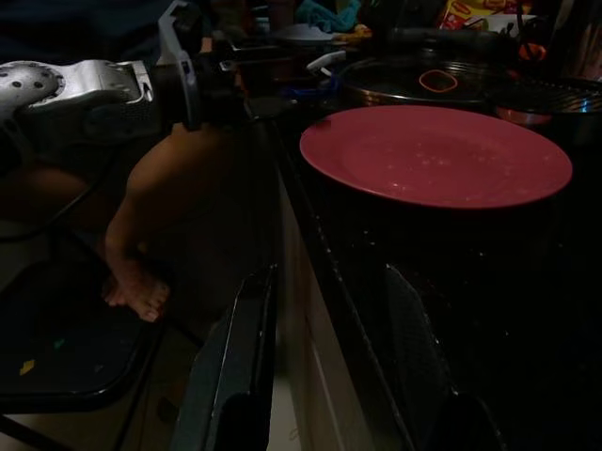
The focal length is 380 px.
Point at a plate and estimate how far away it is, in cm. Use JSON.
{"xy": [423, 155], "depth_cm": 33.0}
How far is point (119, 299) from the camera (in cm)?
78.6
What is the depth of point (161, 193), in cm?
62.0
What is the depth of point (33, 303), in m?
0.80
